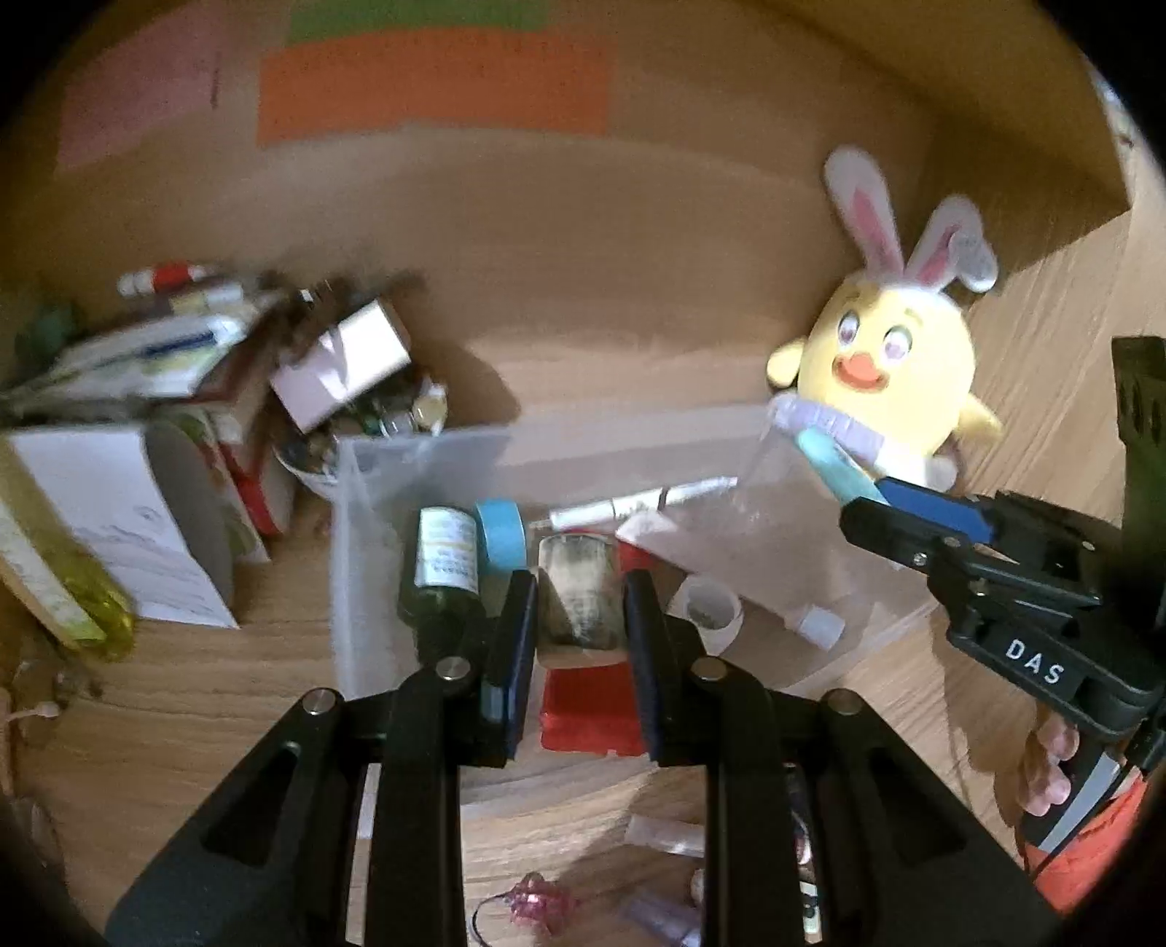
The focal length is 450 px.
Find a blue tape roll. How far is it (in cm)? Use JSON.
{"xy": [500, 521], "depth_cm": 21.3}
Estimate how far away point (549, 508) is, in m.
0.26
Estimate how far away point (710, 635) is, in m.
0.20
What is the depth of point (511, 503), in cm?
22.1
